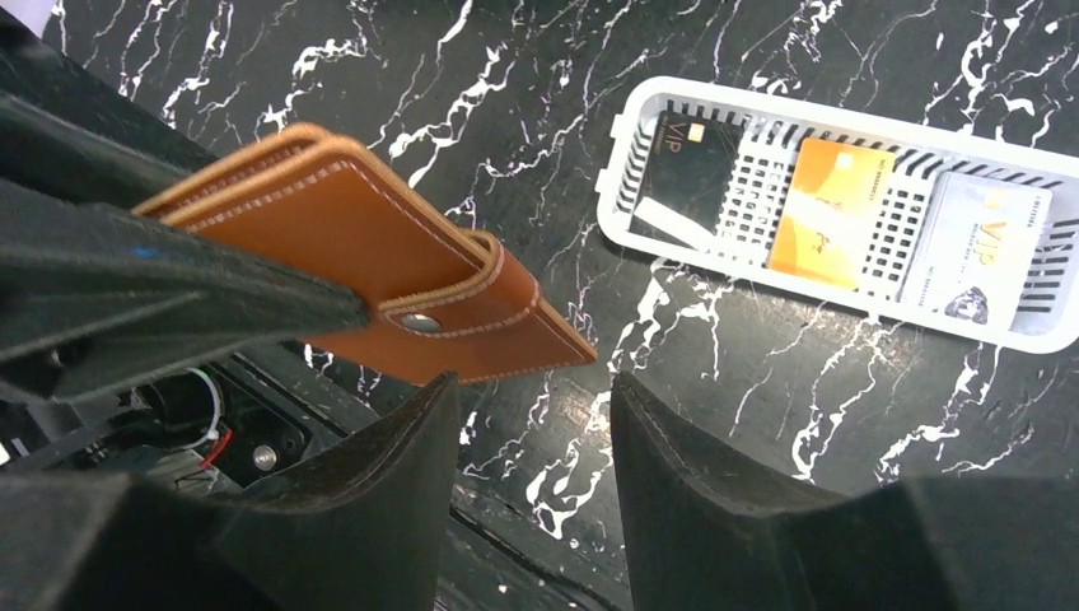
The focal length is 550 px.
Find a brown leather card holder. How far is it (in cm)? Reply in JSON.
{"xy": [369, 267], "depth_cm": 12.6}
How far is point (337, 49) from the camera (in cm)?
42.6
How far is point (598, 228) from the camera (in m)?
0.388
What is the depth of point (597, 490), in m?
0.390
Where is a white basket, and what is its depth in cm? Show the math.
Position in the image: (624, 166)
Endpoints: (828, 302), (868, 114)
Apparent size = √((868 − 828)² + (302 − 114)²) = 192 px
Physical size ≈ 11.1 cm
Distance from the camera = focal length × physical size / apparent size = 550 × 11.1 / 192 = 31.8 cm
